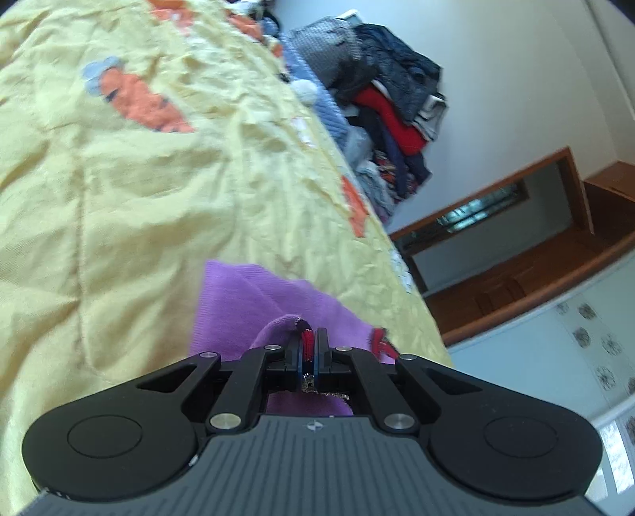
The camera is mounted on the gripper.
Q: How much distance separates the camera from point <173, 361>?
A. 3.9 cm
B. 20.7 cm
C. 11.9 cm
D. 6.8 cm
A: C
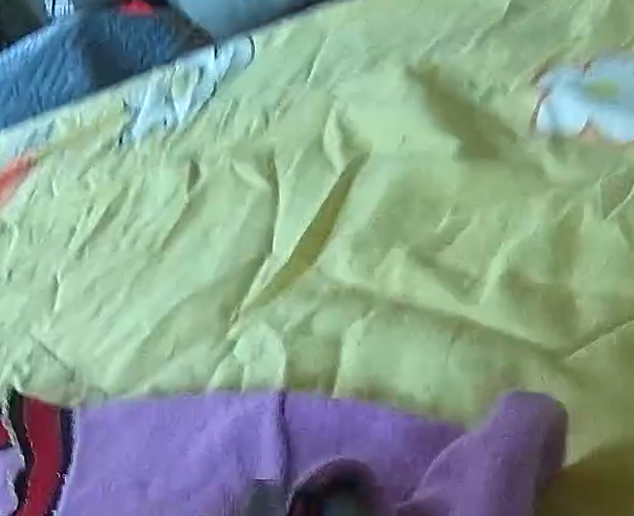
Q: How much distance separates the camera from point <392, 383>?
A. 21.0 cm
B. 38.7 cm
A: A
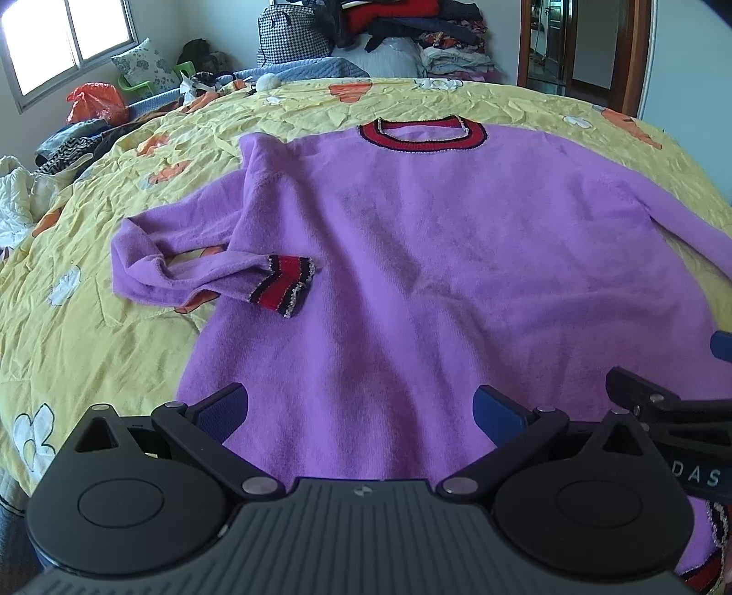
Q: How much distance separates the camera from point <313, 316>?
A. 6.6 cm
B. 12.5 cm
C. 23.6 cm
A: C
